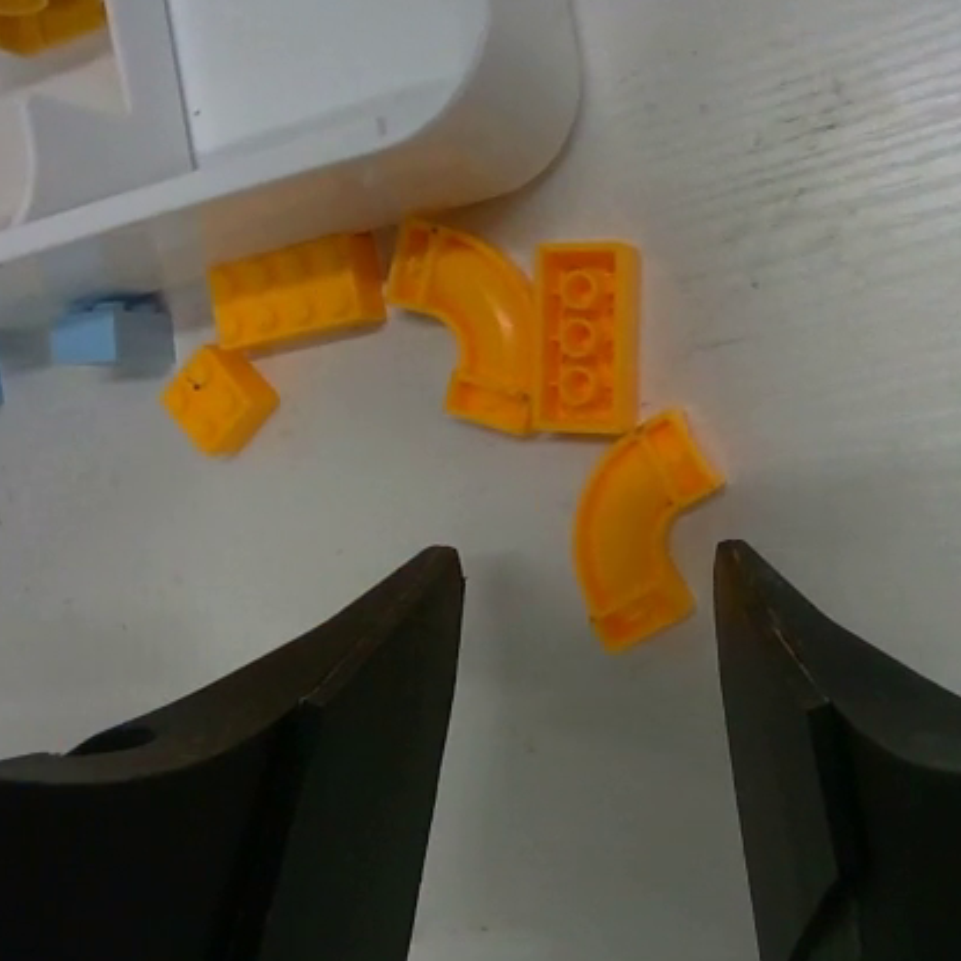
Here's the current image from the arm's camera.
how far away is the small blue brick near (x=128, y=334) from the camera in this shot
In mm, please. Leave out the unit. 178
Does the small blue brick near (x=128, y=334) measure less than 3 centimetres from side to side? yes
